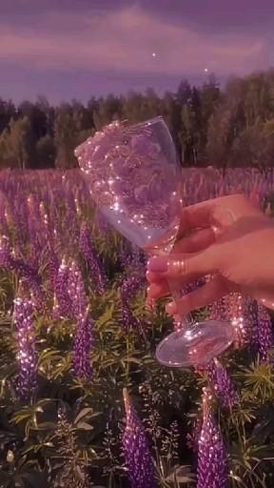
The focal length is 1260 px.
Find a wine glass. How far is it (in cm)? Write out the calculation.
Location: (147, 216)
Endpoints: (113, 123), (203, 363)
Span in the image = √((203 − 113)² + (363 − 123)²) = 256 px
Actual span ≈ 18.7 cm
Depth = focal length × actual span / span in the image = 1260 × 18.7 / 256 = 92.0 cm
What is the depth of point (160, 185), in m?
0.92
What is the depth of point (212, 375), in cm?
112.6
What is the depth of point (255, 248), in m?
0.84
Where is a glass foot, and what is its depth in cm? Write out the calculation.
Location: (195, 344)
Endpoints: (156, 358), (234, 330)
Span in the image = √((234 − 156)² + (358 − 330)²) = 83 px
Actual span ≈ 6.8 cm
Depth = focal length × actual span / span in the image = 1260 × 6.8 / 83 = 103.2 cm
